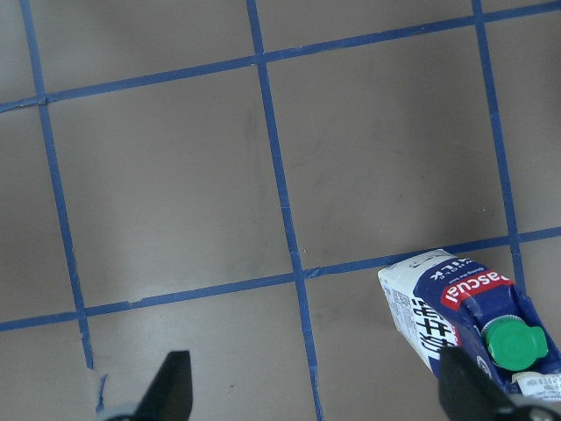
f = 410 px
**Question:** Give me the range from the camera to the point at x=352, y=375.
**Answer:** 0.452 metres.

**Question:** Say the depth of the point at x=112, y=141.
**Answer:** 0.443 metres.

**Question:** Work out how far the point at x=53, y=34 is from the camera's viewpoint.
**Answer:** 0.438 metres.

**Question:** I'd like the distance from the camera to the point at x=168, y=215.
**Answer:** 0.446 metres.

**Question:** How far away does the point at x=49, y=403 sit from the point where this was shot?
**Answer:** 0.458 metres.

